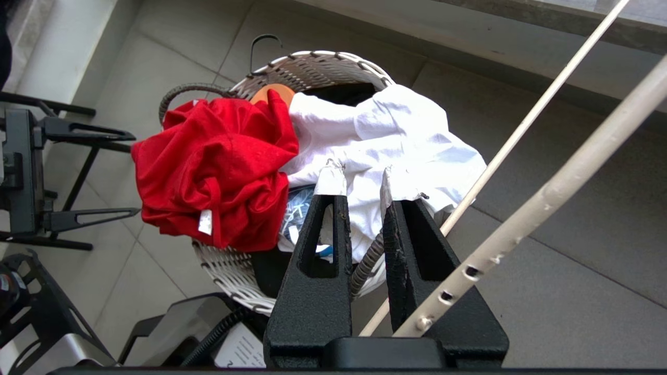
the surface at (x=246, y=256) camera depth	54.4 cm
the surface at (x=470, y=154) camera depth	35.1 cm
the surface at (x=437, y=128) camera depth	32.4 cm
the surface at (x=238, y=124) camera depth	41.1 cm
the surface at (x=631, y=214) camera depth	52.3 cm
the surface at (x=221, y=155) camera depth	37.1 cm
